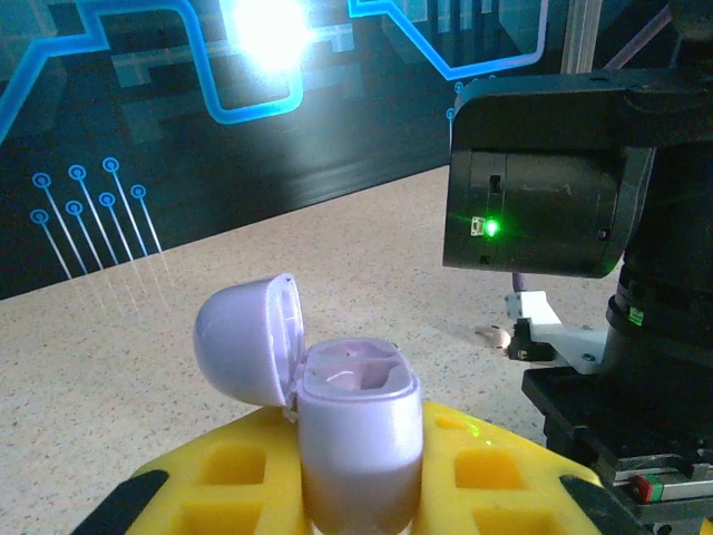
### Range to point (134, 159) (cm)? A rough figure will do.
About 53 cm.

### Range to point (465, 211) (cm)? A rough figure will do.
About 14 cm.

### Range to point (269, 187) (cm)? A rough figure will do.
About 63 cm.

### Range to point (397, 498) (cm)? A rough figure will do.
About 6 cm.

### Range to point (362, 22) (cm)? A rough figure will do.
About 60 cm.

